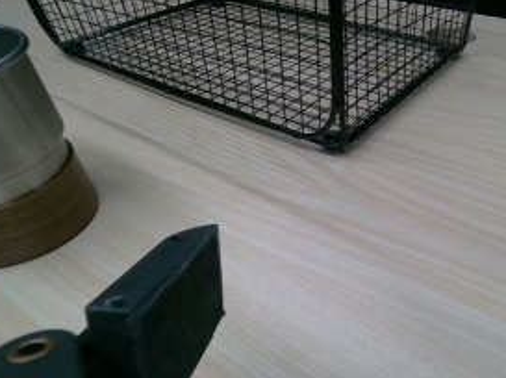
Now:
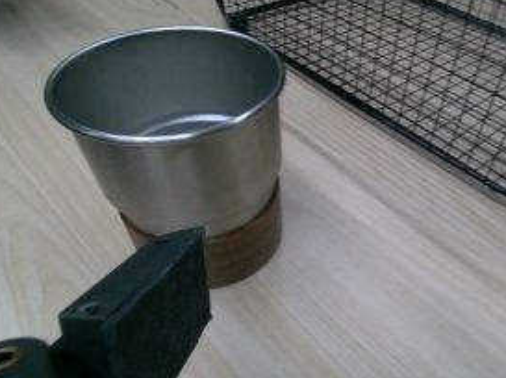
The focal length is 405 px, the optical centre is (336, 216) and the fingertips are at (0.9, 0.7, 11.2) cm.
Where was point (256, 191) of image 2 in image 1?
[34, 151]
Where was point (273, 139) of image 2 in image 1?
[34, 101]
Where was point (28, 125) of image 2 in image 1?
out of view
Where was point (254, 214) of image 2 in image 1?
[44, 178]
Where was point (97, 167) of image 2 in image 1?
out of view
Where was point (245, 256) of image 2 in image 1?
[44, 224]
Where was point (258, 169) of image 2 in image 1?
[24, 127]
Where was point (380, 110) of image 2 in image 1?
[201, 95]
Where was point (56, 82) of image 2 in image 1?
out of view
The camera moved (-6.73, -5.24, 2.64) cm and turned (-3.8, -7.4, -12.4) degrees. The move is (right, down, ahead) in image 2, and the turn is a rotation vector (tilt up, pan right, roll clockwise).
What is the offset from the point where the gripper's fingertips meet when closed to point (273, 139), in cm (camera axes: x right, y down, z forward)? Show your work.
Same point in image 1: (34, 101)
Lens distortion: small
Without the rotation = (34, 101) rotated by (3.8, 7.4, 12.4) degrees = (134, 28)
Disparity in x = 134 - 273 = -139 px
Pixels from centre = 134 - 336 = -202 px
Depth = (focal length · move right - pixels from centre · move ahead) / disparity = (405 · (-6.73) - (-202) · 2.64) / (-139) = (-2725.65 - (-533.28)) / (-139) = -2192.37 / (-139) = 15.8 cm
Right of the camera = (x - centre x) · depth / focal length = (273 - 336) · 15.8 / 405 = -2.5 cm
Down from the camera = (y - centre y) · depth / focal length = (139 - 216) · 15.8 / 405 = -3.0 cm
From the fingertips = (right, down, depth) - fingertips = (-2.5, -3.0, 15.8) - (0.9, 0.7, 11.2) = (-3.4, -3.7, 4.6) cm
Between the fingers? no
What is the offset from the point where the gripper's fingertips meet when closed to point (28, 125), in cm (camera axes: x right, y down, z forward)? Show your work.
Same point in image 1: out of view, so can't triangulate
Depth ≈ 25.1 cm
Right of the camera ≈ -19.3 cm
Down from the camera ≈ -5.7 cm
From the fingertips = (right, down, depth) - fingertips = (-19.3, -5.7, 25.1) - (0.9, 0.7, 11.2) = (-20.2, -6.4, 13.9) cm
Between the fingers? no
